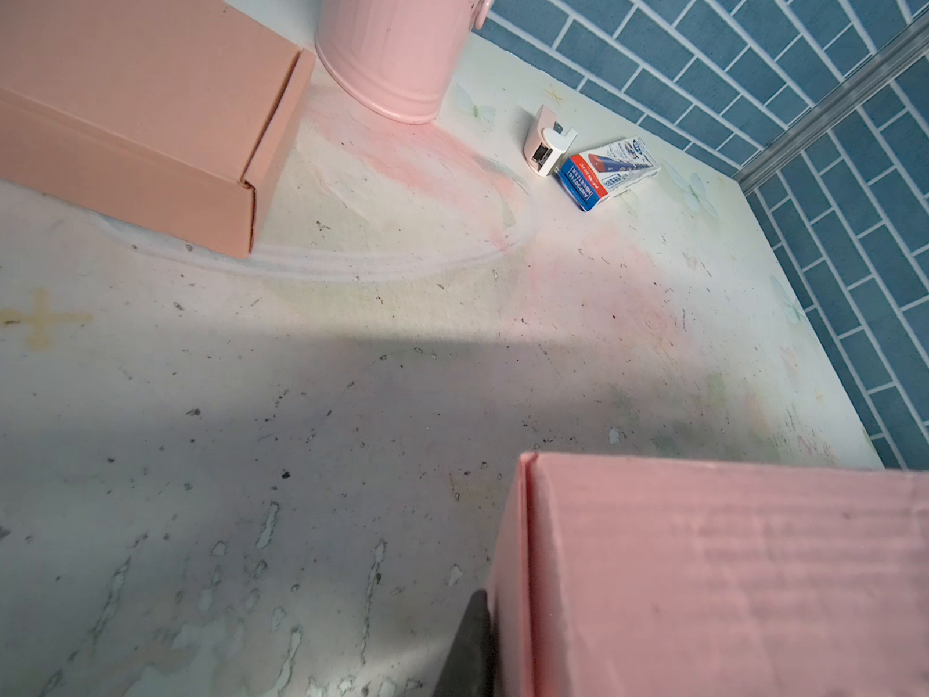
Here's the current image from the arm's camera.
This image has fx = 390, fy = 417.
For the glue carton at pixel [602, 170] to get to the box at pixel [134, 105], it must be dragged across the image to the left.
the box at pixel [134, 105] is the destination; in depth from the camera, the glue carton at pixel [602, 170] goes closer
